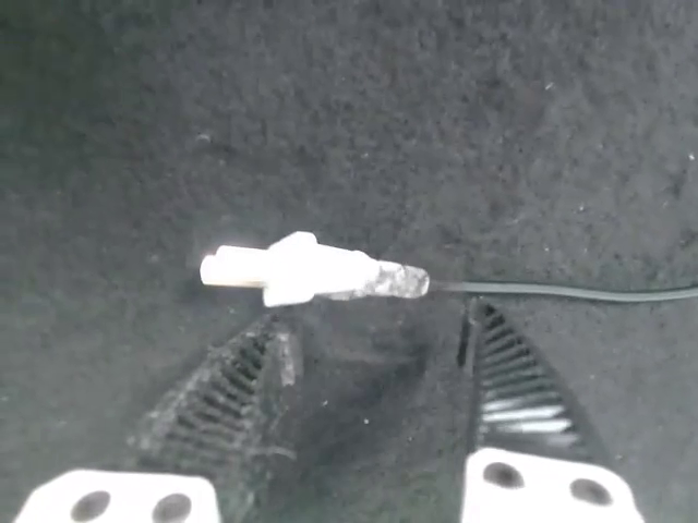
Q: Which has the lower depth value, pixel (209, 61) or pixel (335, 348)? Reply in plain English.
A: Pixel (209, 61) is in front.
